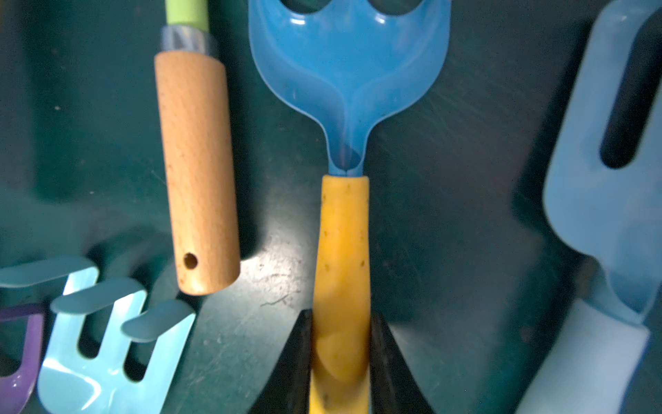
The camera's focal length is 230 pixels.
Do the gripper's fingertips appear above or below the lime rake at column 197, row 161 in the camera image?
below
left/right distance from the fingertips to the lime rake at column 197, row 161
4.9 cm left
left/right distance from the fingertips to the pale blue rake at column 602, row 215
10.3 cm right
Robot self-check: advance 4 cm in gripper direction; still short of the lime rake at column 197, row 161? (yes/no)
no
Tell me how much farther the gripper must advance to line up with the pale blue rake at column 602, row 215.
around 1.4 cm
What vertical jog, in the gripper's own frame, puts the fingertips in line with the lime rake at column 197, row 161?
6.2 cm up
